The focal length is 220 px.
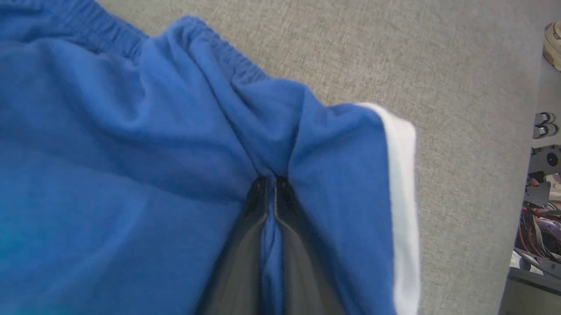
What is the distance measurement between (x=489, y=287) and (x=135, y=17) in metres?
0.283

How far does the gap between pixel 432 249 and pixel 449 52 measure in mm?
128

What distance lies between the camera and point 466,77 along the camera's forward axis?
0.138 meters

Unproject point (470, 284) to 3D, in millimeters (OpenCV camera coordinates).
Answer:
(121, 84, 128)

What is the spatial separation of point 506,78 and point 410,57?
81 mm

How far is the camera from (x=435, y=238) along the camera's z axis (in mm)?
123

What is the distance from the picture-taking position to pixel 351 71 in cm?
12.7

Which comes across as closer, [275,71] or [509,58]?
[275,71]

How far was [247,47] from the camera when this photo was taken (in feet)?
0.405

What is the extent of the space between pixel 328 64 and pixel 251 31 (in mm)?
49

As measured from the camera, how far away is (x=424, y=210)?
0.123m

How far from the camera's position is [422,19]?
138 mm

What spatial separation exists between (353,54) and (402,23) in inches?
1.73

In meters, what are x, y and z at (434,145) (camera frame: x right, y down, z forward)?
(0.094, -0.004, 0.129)

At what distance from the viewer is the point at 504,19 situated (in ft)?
0.491

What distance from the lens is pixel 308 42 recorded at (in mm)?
126

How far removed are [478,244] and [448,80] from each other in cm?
10.8

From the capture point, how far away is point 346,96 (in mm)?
124

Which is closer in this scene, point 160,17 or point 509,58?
point 160,17

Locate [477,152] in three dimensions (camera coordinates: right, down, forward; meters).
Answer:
(0.128, 0.000, 0.134)
